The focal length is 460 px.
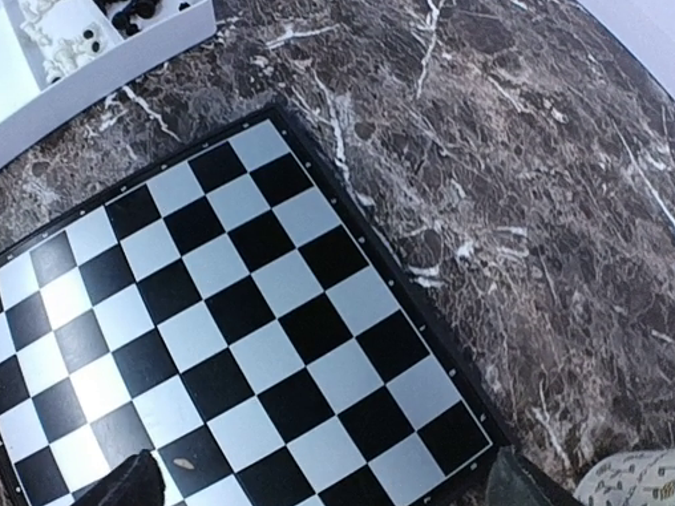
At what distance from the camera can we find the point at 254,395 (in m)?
0.24

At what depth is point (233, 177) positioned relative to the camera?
11.37 inches

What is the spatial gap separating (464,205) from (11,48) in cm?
46.6

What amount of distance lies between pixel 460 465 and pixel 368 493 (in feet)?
0.17

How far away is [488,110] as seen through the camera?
0.34 meters

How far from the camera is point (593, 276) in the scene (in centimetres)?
29.2

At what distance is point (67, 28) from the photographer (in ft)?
1.19

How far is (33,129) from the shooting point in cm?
30.2

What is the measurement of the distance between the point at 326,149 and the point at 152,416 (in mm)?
211

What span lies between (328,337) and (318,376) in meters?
0.02

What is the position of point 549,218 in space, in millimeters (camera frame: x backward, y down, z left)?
(-308, -25, -155)

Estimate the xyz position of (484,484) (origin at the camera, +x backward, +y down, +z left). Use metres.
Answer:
(-0.237, 0.136, -0.088)

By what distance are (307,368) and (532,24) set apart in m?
0.40

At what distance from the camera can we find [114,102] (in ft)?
1.09

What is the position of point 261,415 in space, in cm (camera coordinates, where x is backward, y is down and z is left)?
(-23.3, 8.7, 4.1)

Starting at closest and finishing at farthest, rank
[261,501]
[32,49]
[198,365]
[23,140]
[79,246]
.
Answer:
[261,501]
[198,365]
[79,246]
[23,140]
[32,49]

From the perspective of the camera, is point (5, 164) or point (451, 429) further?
point (5, 164)

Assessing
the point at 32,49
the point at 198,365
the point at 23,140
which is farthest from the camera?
the point at 32,49

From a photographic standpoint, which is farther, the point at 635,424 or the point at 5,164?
the point at 5,164

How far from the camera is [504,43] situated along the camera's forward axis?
38.0 cm

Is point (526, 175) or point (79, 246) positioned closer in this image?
point (79, 246)

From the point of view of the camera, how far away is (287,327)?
0.25 m

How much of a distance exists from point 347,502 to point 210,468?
7.5 centimetres
